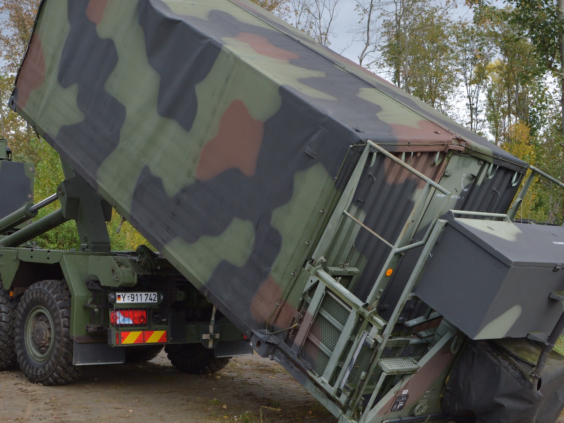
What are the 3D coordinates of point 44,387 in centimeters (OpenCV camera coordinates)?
(-257, 191, 832)

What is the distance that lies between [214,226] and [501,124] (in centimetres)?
3834

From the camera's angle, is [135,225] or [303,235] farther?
[135,225]

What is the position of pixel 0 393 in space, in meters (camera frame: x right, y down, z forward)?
(-2.93, 1.90, 7.96)

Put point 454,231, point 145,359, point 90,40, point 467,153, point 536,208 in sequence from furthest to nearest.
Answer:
1. point 536,208
2. point 145,359
3. point 90,40
4. point 467,153
5. point 454,231

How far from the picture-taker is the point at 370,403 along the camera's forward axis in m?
5.94

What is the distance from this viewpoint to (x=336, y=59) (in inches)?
304

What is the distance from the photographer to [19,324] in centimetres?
856

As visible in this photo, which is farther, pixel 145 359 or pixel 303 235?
pixel 145 359

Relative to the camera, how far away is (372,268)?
617 centimetres

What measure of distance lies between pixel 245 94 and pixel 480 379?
2901mm

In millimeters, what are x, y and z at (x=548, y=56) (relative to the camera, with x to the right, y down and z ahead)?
(6321, -3688, 19379)

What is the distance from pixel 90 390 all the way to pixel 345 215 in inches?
159

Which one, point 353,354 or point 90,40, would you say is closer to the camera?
point 353,354

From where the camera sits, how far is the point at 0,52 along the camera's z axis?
32854 millimetres

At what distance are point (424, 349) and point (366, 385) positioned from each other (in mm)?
650

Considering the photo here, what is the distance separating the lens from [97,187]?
7.79 m

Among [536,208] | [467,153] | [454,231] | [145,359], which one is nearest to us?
[454,231]

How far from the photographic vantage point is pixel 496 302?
5370 mm

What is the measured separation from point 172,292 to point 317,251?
274cm

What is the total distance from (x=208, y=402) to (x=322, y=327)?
2496mm

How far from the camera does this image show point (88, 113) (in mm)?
7865

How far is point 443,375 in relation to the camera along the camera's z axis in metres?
6.34
